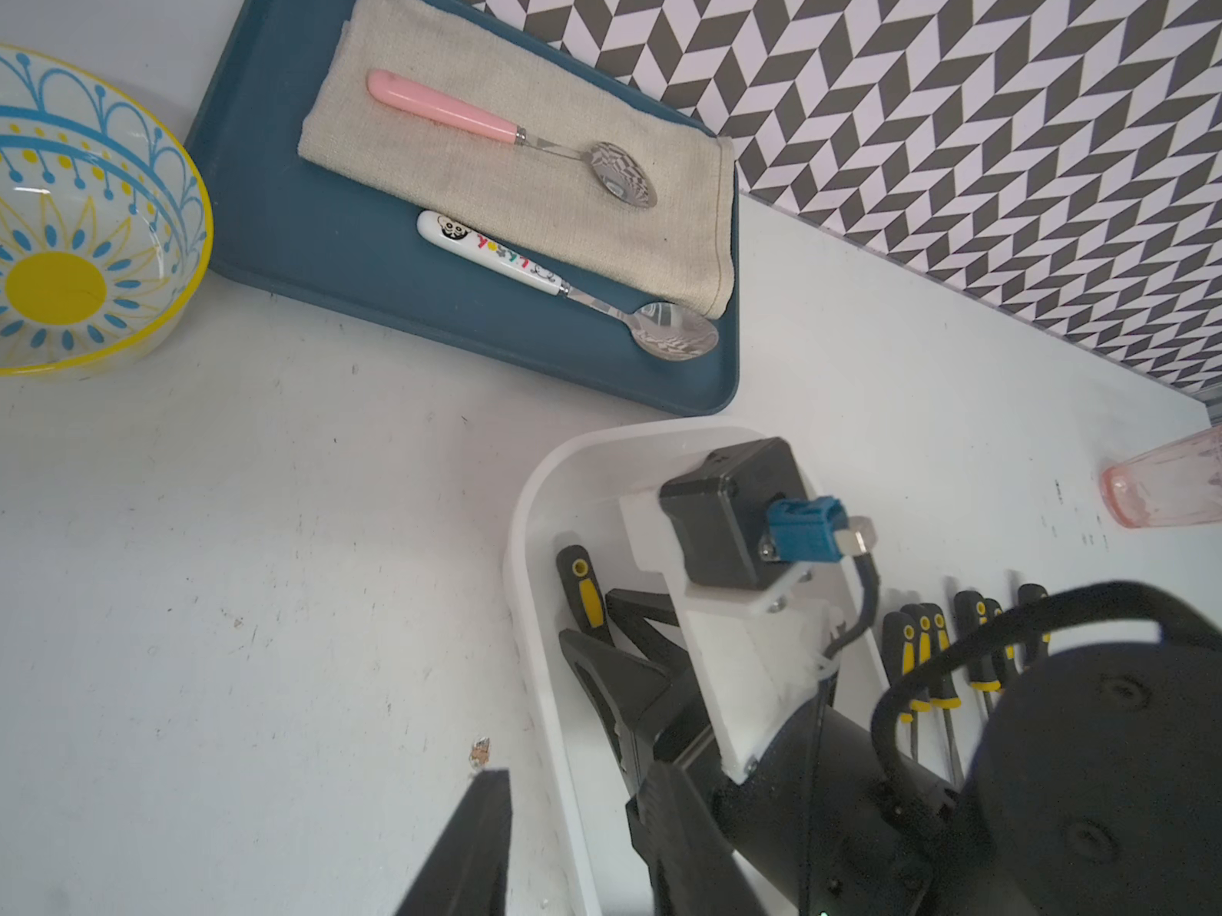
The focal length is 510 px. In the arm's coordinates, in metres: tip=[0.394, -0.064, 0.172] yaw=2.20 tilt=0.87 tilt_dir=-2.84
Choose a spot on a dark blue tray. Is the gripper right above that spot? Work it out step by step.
Dark blue tray: pixel (293, 210)
Going straight down, the gripper lands at: (417, 712)
Offset right in the picture ≈ -0.087 m
Offset up in the picture ≈ 0.240 m
Picture right, in the arm's axes = (cos(yaw), sin(yaw)) = (cos(2.20), sin(2.20)) = (-0.589, 0.808)
Picture up, in the arm's axes = (-sin(yaw), cos(yaw)) = (-0.808, -0.589)
Move = offset right × picture right + offset up × picture up = -0.087 × (-0.589, 0.808) + 0.240 × (-0.808, -0.589) = (-0.143, -0.212) m
Goal = tip + move = (0.394, -0.064) + (-0.143, -0.212) = (0.251, -0.276) m
Distance to move = √((-0.143)² + (-0.212)²) = 0.256 m
Lined up (within 0.02 m)? 0.256 ≥ 0.02, so no
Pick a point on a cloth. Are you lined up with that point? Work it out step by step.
Cloth: pixel (534, 197)
Going straight down, the gripper lands at: (417, 712)
Offset right in the picture ≈ 0.047 m
Offset up in the picture ≈ 0.281 m
Picture right, in the arm's axes = (cos(yaw), sin(yaw)) = (cos(2.20), sin(2.20)) = (-0.589, 0.808)
Picture up, in the arm's axes = (-sin(yaw), cos(yaw)) = (-0.808, -0.589)
Move = offset right × picture right + offset up × picture up = 0.047 × (-0.589, 0.808) + 0.281 × (-0.808, -0.589) = (-0.255, -0.128) m
Goal = tip + move = (0.394, -0.064) + (-0.255, -0.128) = (0.139, -0.192) m
Distance to move = √((-0.255)² + (-0.128)²) = 0.285 m
Lined up (within 0.02 m)? 0.285 ≥ 0.02, so no
